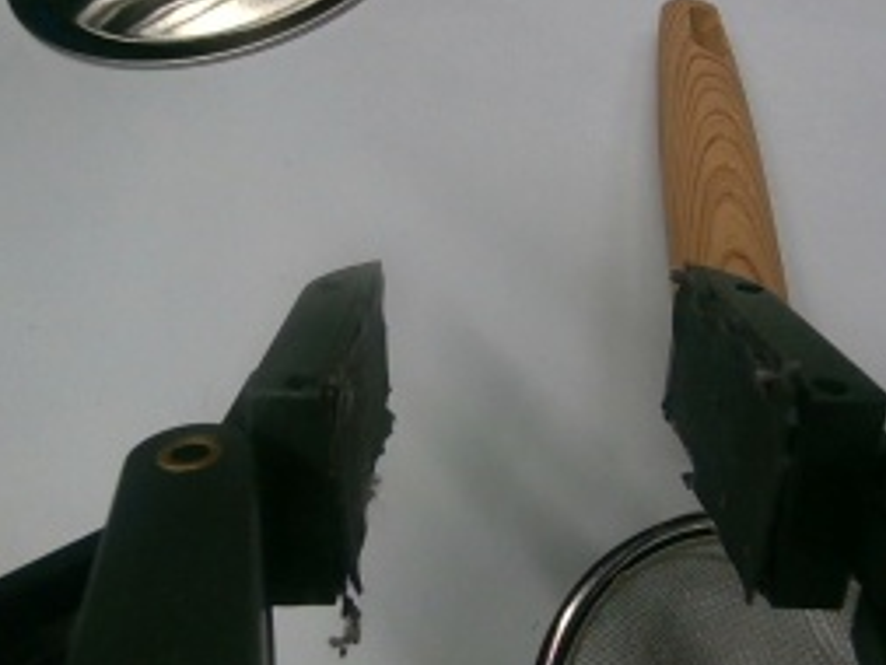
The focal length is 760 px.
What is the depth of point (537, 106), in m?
0.200
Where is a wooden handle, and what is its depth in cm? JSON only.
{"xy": [719, 218], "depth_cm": 14.3}
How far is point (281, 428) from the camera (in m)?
0.074
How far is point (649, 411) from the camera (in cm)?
15.4
